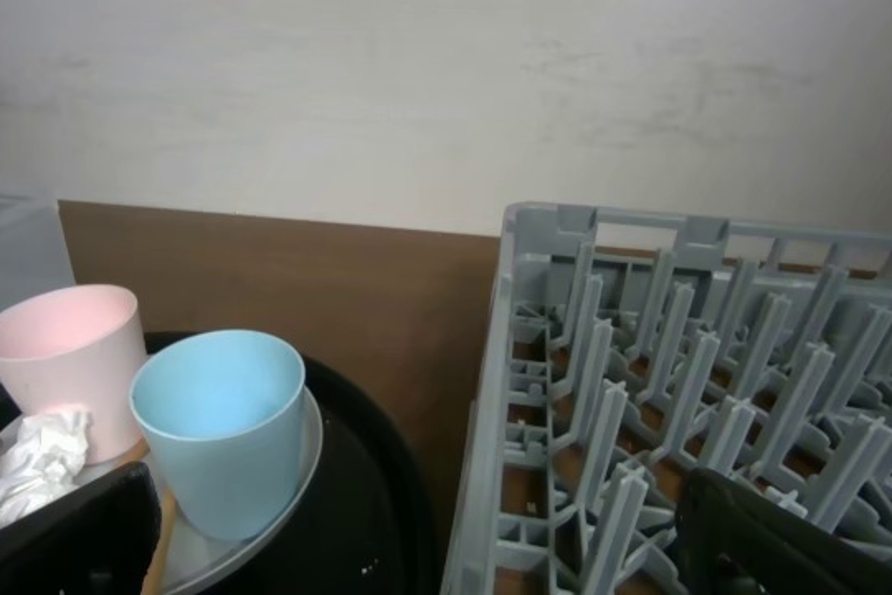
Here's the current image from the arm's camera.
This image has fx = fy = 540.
Q: If the camera pans steadily, which direction, right or left, makes the small blue cup at pixel (218, 389) drop out of view soonest?
A: right
Q: Which appears later when sweeping across the photo from left to right, the pink cup at pixel (68, 377) or the small blue cup at pixel (218, 389)?
A: the small blue cup
